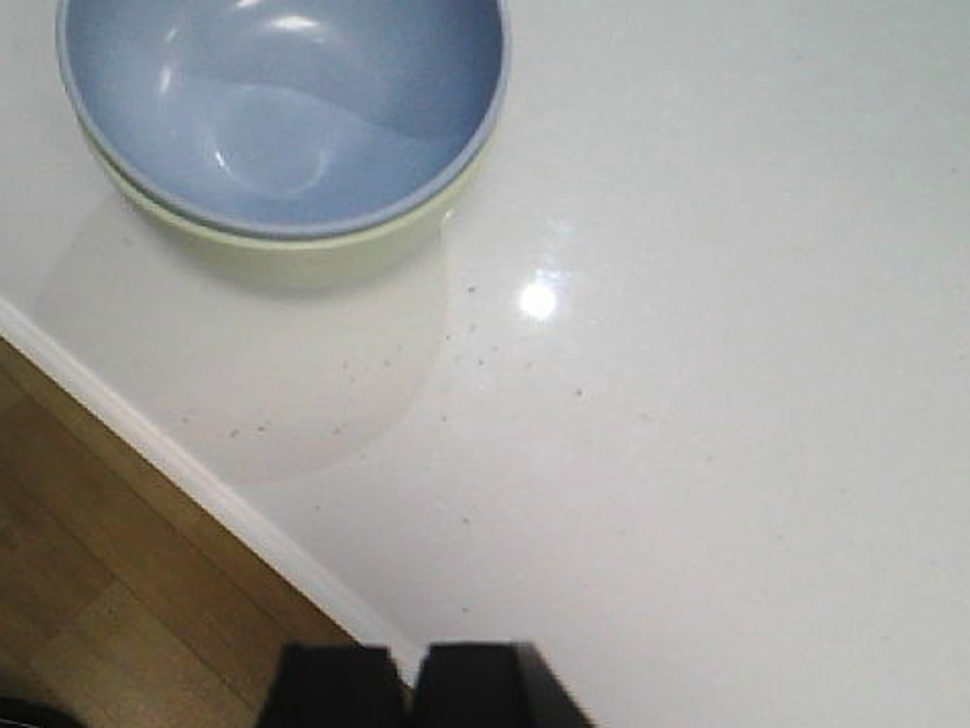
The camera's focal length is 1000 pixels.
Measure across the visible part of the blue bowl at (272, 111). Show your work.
Real span ~ 12.2 cm
Opposite edges: (76, 112), (498, 112)
Apparent span = 498 - 76 = 422 px
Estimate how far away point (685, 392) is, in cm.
33.7
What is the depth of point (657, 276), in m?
0.36
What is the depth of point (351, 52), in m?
0.36
